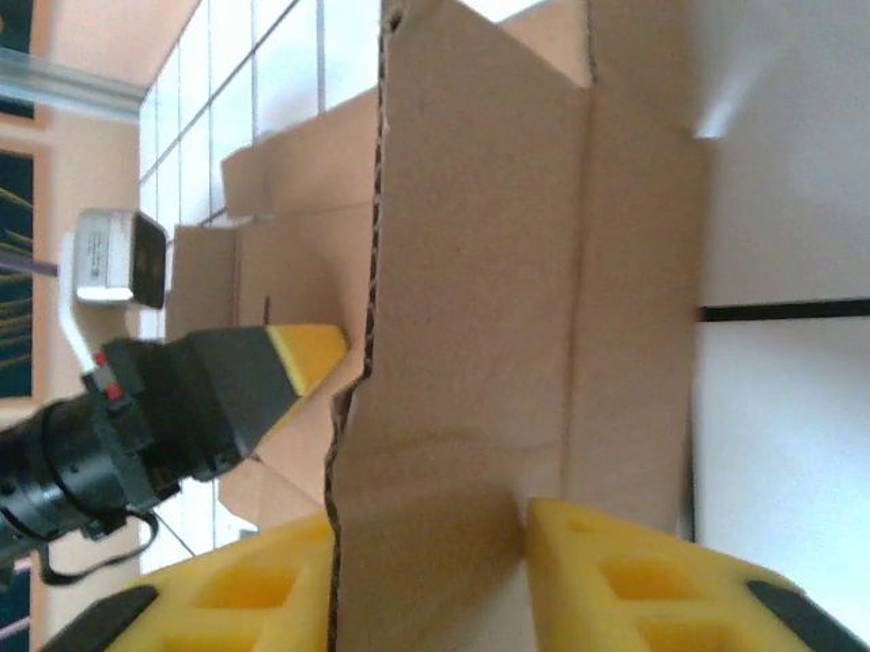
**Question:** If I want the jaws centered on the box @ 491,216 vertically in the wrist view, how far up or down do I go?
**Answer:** up by 5.1 cm

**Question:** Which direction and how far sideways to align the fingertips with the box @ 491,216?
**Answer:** right by 0.7 cm

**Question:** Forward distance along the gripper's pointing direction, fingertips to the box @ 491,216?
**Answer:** 1.4 cm

